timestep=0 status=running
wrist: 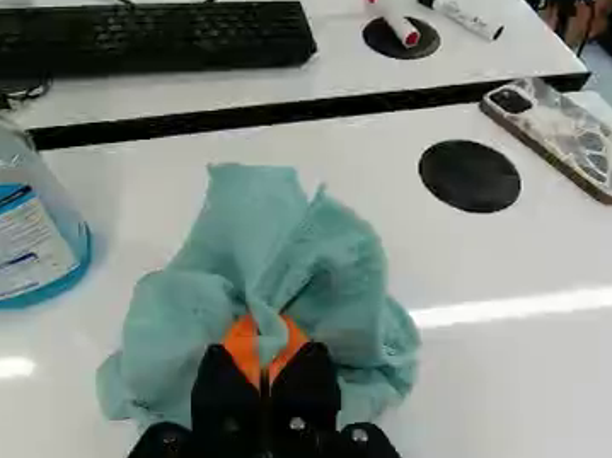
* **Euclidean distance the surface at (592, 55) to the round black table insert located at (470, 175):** 2.08 m
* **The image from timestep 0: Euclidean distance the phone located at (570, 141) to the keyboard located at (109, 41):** 0.47 m
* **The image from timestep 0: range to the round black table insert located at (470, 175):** 0.40 m
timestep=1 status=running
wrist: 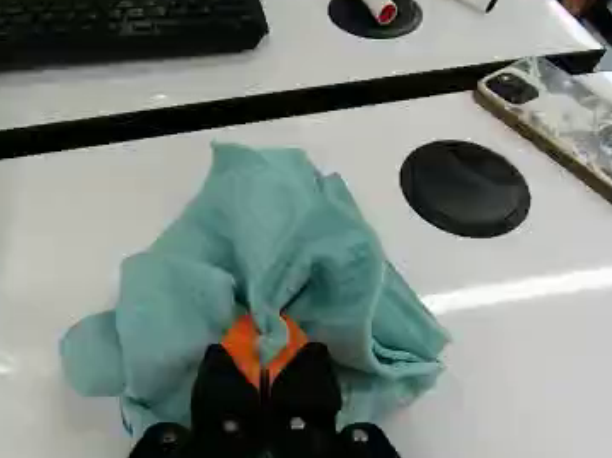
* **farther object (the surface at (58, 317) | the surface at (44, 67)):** the surface at (44, 67)
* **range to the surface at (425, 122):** 0.35 m
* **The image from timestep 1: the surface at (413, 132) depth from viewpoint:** 0.34 m
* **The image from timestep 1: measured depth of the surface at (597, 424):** 0.22 m
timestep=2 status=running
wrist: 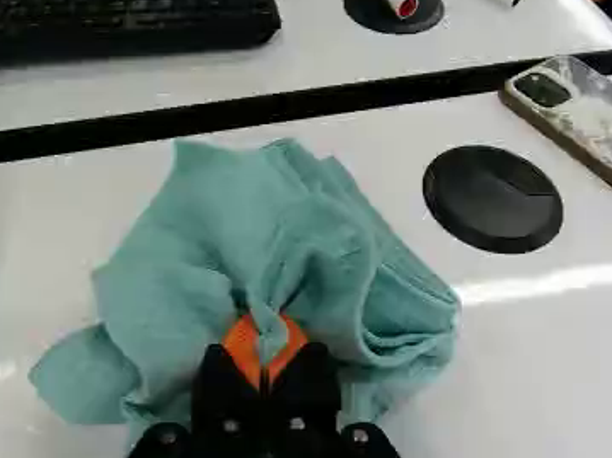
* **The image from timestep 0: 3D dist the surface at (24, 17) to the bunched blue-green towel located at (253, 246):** 0.49 m
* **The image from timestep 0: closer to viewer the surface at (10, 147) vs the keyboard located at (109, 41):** the surface at (10, 147)
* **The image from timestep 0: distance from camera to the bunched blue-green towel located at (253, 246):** 0.16 m
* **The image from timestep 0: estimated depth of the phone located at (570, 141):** 0.42 m
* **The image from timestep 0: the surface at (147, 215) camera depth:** 0.34 m
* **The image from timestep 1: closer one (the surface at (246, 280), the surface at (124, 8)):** the surface at (246, 280)
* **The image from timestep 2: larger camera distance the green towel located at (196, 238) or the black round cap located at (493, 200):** the black round cap
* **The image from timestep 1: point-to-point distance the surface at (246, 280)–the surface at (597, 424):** 0.21 m
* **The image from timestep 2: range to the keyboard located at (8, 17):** 0.31 m
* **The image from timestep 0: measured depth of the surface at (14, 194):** 0.22 m
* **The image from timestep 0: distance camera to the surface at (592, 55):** 2.00 m
